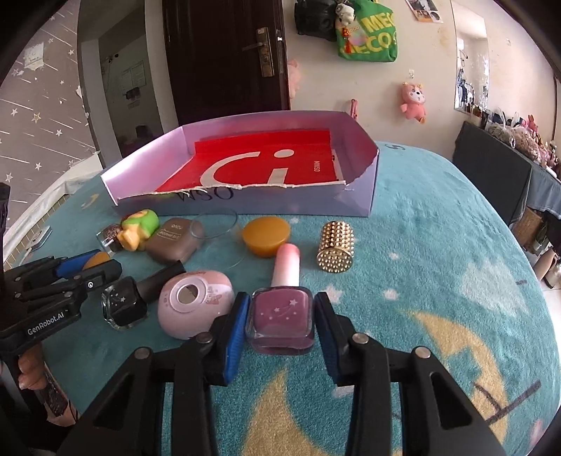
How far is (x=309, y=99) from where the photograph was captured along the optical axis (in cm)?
102.4

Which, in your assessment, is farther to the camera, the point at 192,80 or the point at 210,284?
the point at 192,80

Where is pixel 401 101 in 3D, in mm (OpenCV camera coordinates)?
(694, -818, 891)

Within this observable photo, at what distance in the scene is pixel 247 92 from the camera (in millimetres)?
834

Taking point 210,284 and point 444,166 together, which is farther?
point 444,166

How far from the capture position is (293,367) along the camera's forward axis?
0.102 m

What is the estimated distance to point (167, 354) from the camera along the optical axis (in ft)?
0.220

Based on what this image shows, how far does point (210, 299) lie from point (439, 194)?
0.283 metres

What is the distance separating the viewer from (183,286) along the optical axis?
0.391 ft

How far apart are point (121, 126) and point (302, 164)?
5002 millimetres

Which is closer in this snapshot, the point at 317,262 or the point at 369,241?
the point at 317,262

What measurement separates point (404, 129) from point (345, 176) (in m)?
1.161

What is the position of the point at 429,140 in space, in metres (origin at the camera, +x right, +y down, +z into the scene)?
(0.930, -0.643, 0.995)

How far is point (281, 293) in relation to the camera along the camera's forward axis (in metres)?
0.110

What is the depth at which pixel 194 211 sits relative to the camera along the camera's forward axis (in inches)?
8.13

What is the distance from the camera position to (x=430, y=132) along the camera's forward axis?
956 millimetres

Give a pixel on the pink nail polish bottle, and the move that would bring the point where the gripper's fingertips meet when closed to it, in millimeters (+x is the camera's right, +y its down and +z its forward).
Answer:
(281, 316), offset (-1, -1, -28)

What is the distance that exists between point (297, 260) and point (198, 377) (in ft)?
0.316
